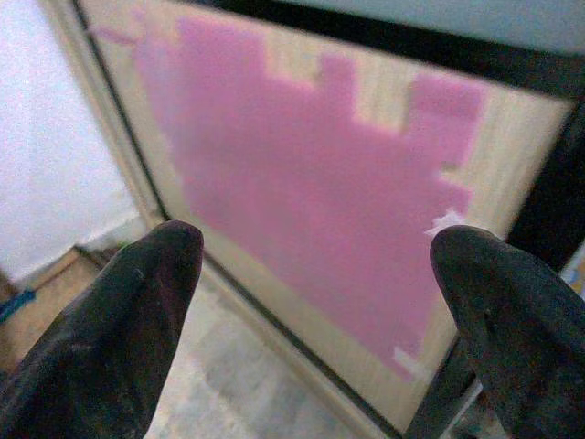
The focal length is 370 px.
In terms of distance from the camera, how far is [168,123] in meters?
0.60

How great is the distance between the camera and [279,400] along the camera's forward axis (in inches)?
30.01

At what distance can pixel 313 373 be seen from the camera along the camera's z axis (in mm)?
731

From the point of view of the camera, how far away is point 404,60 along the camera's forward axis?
238 millimetres

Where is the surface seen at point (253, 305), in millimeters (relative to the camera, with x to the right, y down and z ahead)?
(-91, 185, 815)

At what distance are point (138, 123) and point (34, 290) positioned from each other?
1.618 ft

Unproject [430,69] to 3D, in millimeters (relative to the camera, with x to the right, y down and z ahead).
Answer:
(84, -94, 229)

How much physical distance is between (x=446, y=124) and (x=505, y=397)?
0.20 metres

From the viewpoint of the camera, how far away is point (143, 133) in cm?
73.3

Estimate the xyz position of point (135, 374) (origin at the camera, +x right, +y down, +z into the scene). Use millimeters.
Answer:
(-28, 27, 65)

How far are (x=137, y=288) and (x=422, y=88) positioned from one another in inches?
8.96

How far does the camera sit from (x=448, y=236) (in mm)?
94

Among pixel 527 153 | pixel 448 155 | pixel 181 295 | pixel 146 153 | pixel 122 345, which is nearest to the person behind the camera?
pixel 122 345

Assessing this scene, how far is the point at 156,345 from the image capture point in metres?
0.07

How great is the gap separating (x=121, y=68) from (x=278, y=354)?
63.7 centimetres

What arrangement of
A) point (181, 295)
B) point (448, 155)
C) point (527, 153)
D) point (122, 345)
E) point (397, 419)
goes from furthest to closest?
1. point (397, 419)
2. point (448, 155)
3. point (527, 153)
4. point (181, 295)
5. point (122, 345)

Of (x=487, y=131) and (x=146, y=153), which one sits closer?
(x=487, y=131)

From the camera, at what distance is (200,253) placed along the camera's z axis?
0.10 m

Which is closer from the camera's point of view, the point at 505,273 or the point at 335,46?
the point at 505,273

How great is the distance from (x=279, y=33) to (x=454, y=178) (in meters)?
0.18

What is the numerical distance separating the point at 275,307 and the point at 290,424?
23.2cm

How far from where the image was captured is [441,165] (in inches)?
10.24

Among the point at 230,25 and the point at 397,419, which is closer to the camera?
the point at 230,25
